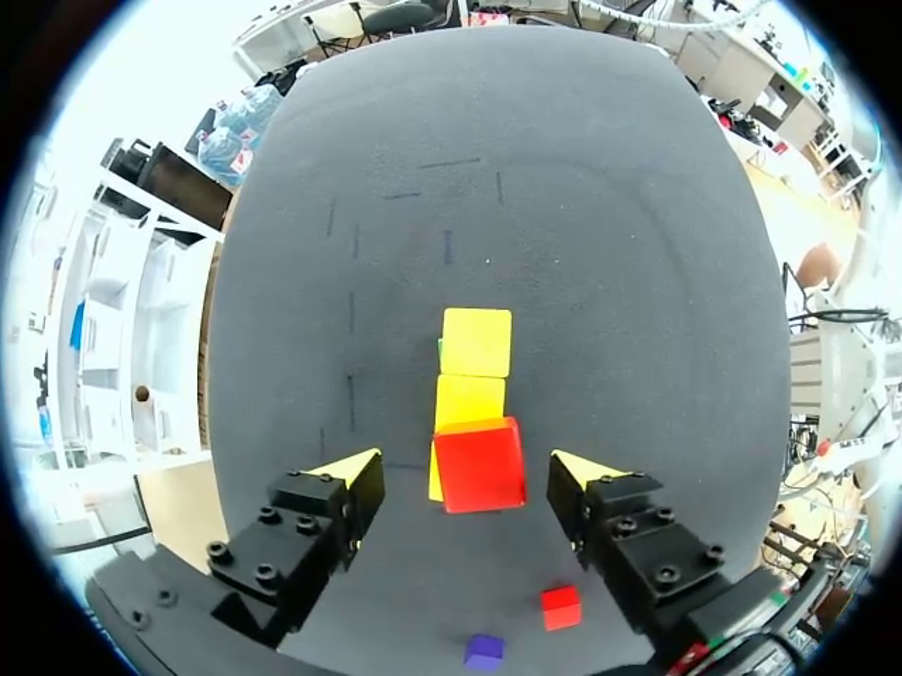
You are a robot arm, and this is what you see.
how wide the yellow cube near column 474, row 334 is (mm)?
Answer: About 30 millimeters.
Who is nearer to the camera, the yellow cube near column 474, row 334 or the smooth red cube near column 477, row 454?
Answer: It looks like the smooth red cube is nearer.
